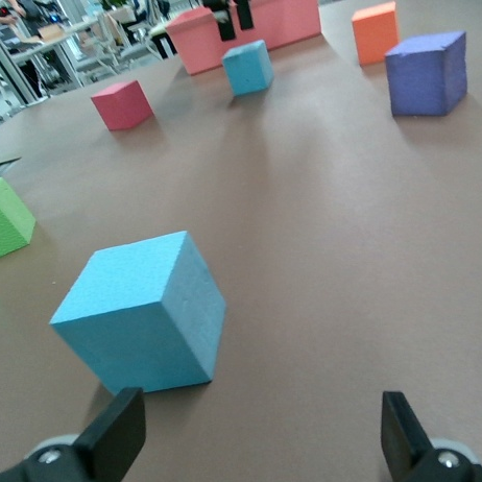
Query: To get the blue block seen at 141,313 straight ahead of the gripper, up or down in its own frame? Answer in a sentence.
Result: For pointing at the blue block seen at 141,313, the required vertical shift in gripper coordinates is up.
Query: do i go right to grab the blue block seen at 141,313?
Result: No
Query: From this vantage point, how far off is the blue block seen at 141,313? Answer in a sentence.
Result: The blue block seen at 141,313 sits about 18.8 centimetres away.
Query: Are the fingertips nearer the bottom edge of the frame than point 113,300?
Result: Yes.
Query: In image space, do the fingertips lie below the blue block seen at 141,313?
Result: Yes.
